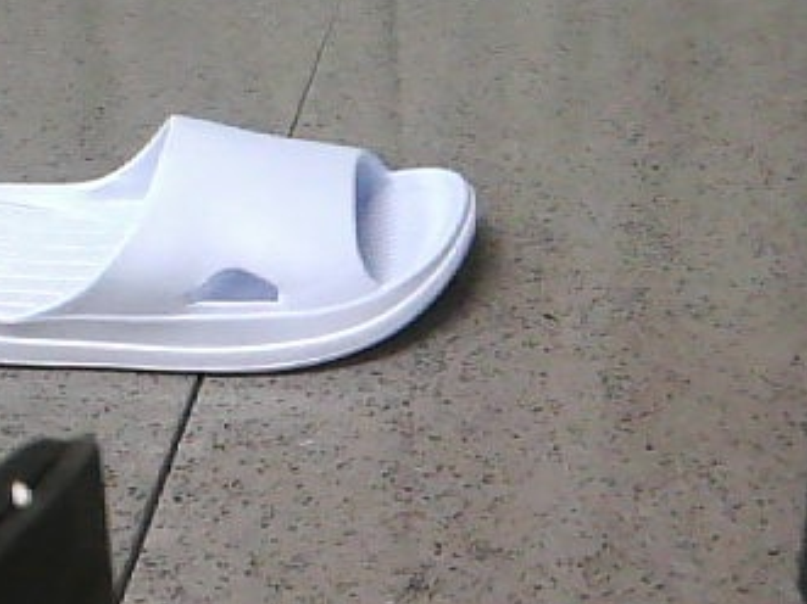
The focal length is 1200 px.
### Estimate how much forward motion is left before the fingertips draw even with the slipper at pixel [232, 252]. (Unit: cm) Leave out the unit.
28.7

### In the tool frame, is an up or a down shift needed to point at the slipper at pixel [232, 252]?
down

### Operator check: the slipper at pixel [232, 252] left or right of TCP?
left

